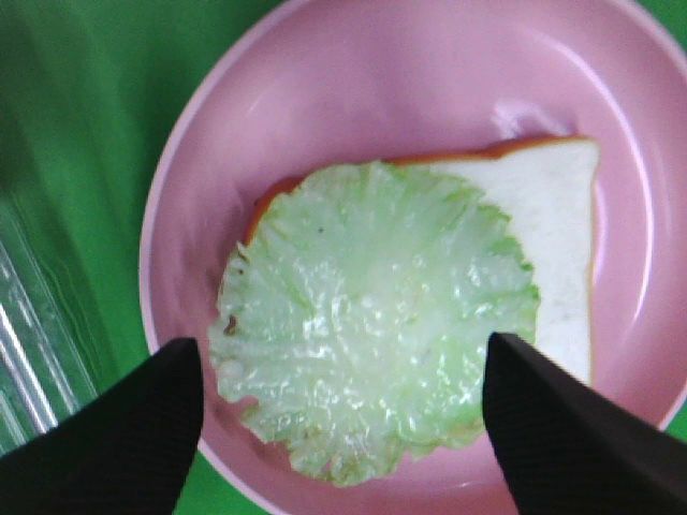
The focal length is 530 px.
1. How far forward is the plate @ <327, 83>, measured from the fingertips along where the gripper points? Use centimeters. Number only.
8.9
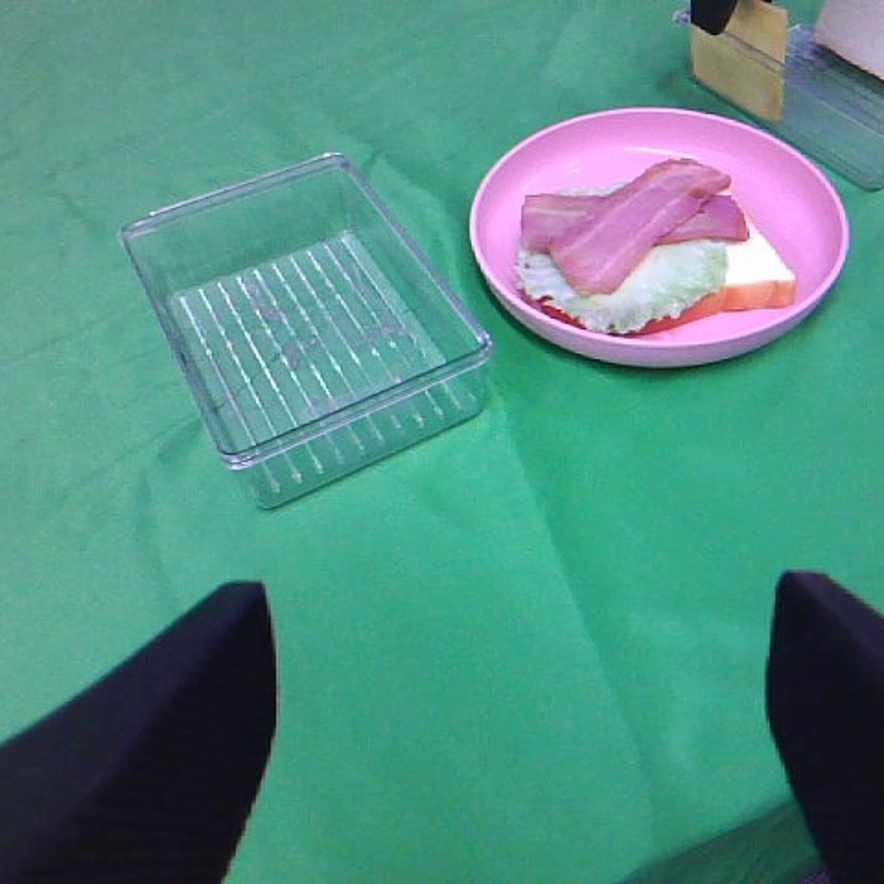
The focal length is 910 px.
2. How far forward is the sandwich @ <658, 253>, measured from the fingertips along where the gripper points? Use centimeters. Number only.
39.3
